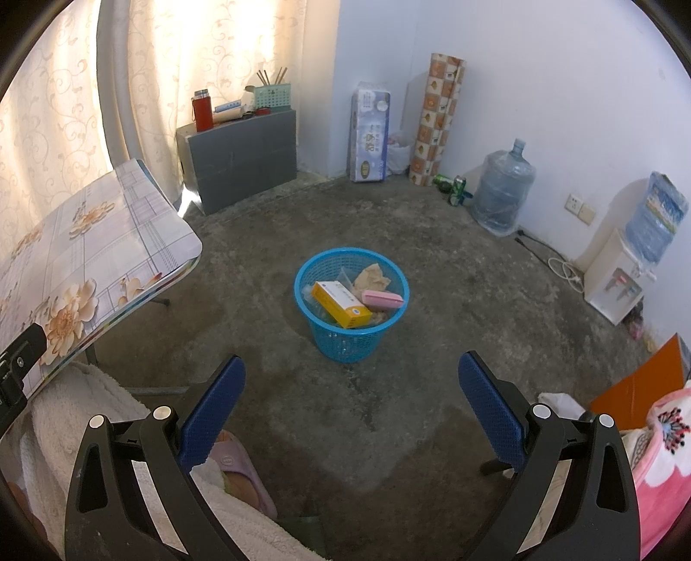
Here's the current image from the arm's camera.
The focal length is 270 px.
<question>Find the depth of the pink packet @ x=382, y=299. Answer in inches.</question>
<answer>21.1 in</answer>
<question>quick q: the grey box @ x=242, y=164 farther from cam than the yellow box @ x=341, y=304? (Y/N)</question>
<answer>Y</answer>
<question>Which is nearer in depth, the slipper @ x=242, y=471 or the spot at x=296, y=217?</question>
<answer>the slipper @ x=242, y=471</answer>
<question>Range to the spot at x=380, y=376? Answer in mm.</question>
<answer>655 mm</answer>
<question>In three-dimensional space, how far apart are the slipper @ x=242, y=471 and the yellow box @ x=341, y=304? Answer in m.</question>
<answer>0.410 m</answer>
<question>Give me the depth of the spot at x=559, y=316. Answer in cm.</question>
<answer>82.9 cm</answer>
